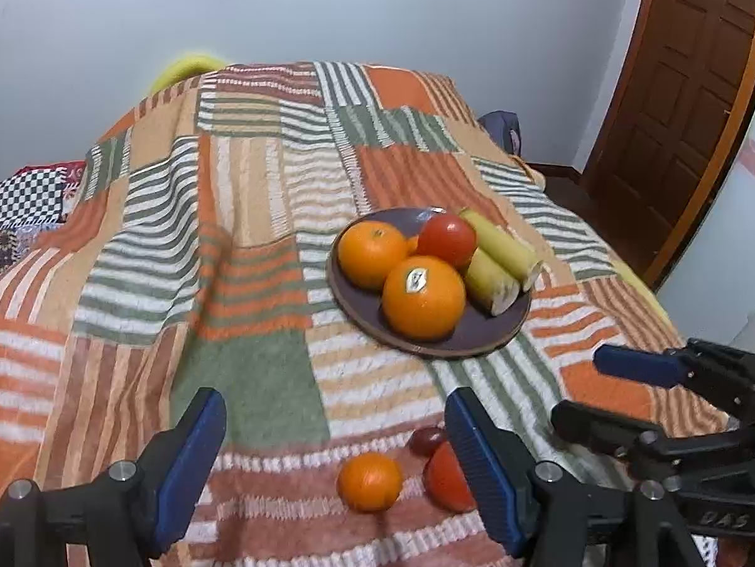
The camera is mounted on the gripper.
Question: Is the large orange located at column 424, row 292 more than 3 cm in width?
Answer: yep

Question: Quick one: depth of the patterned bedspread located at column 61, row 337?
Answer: 25.0 cm

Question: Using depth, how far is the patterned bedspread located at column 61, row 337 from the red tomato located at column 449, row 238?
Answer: 32.8 cm

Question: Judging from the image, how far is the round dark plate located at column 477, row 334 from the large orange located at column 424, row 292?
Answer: 7.2 cm

